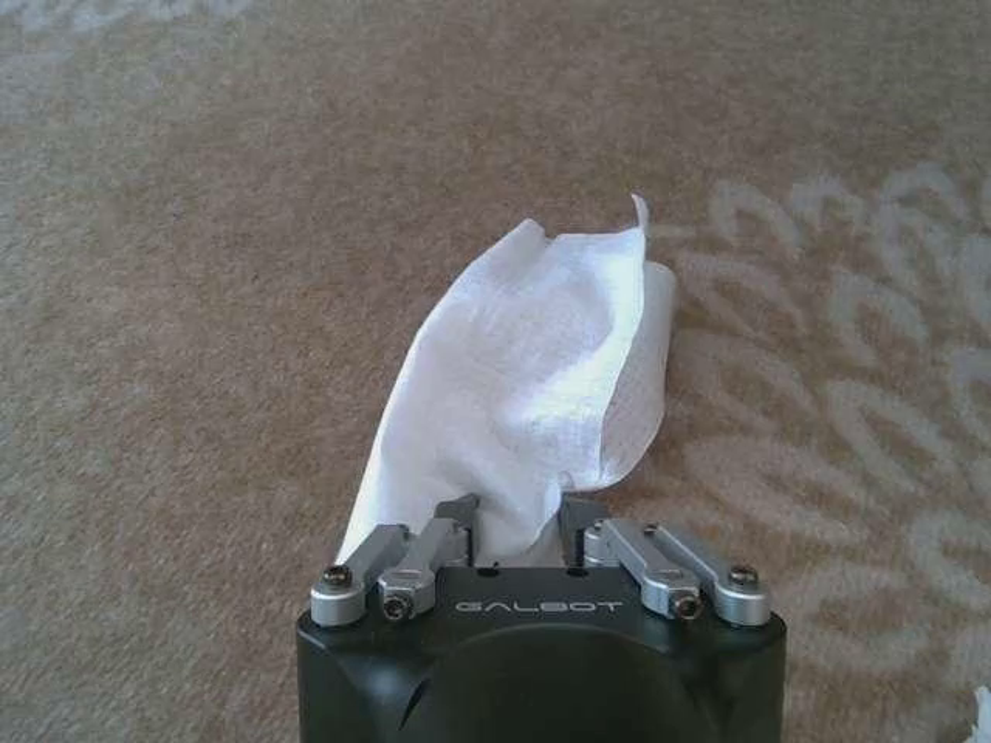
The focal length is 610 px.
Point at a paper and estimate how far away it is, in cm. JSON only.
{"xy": [527, 372], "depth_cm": 23.7}
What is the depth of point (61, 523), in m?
0.23
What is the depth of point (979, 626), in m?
0.20
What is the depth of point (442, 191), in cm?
31.5
